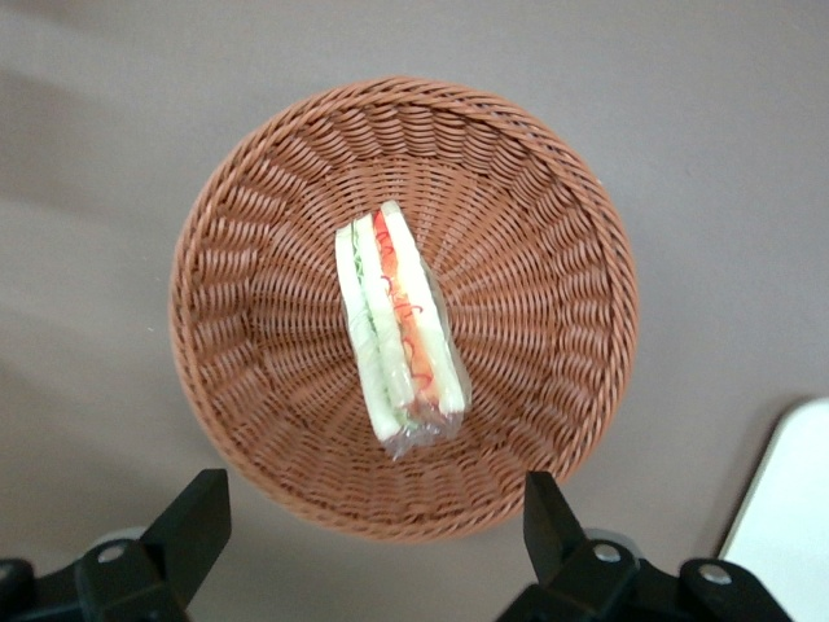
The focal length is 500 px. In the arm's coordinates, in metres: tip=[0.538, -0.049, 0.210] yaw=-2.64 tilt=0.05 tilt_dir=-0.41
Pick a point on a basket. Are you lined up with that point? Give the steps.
Basket: pixel (248, 389)
Spot straight below the gripper: (397, 405)
Error right in the image ≈ -0.112 m
Error up in the image ≈ -0.019 m (measured parallel to the ground, though from here the point appears above the landing spot)
Image right, in the arm's axes = (cos(yaw), sin(yaw)) = (cos(-2.64), sin(-2.64)) = (-0.877, -0.481)
Image up, in the arm's axes = (-sin(yaw), cos(yaw)) = (0.481, -0.877)
Move = error right × image right + error up × image up = -0.112 × (-0.877, -0.481) + (-0.019) × (0.481, -0.877) = (0.089, 0.071) m
Goal = tip + move = (0.538, -0.049) + (0.089, 0.071) = (0.627, 0.022) m
Distance to move = √(0.089² + 0.071²) = 0.114 m
Lined up (within 0.02 m)? 0.114 ≥ 0.02, so no
